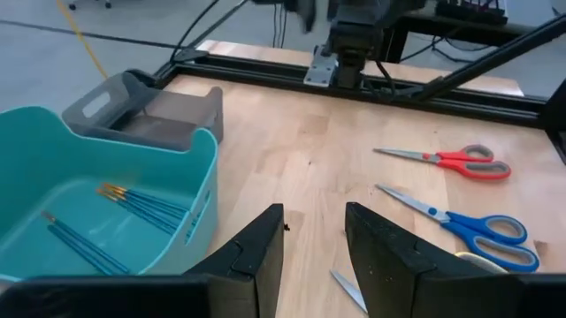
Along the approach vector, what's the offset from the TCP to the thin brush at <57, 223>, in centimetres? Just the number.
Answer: 21.3
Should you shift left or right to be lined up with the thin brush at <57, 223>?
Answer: left
